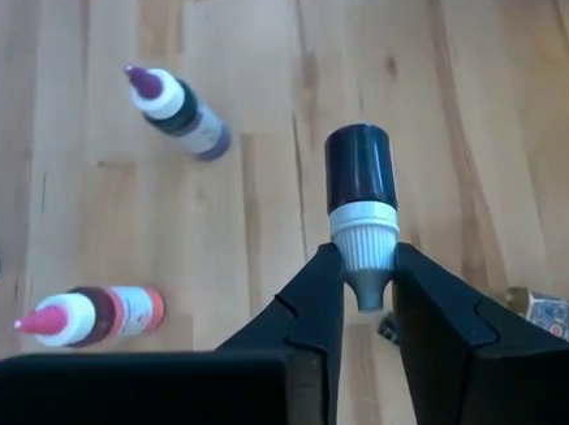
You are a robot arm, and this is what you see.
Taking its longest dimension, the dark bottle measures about 5.0 centimeters.
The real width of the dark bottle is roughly 1.7 centimeters.
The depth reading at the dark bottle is 10.9 centimeters.
